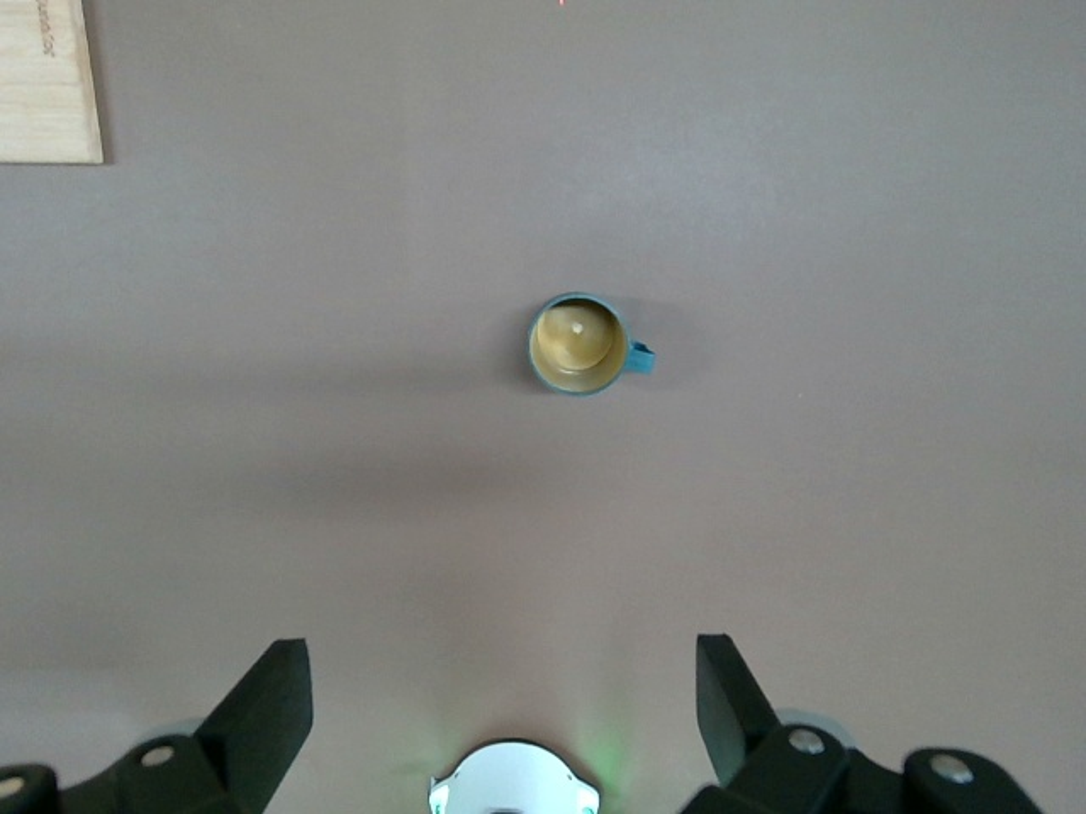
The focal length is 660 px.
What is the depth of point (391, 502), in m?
0.660
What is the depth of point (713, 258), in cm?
59.3
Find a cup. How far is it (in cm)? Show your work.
Pixel: (582, 348)
Endpoints: (544, 384), (621, 317)
Span in the image = sqrt((621 - 544)**2 + (384 - 317)**2) = 102 px
Physical span ~ 9.2 cm
Distance = focal length * physical span / span in the image = 660 * 9.2 / 102 = 59.5 cm
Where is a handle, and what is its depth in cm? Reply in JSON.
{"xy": [638, 360], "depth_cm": 59.9}
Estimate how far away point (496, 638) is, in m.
0.693
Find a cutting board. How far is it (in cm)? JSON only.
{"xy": [46, 89], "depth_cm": 57.3}
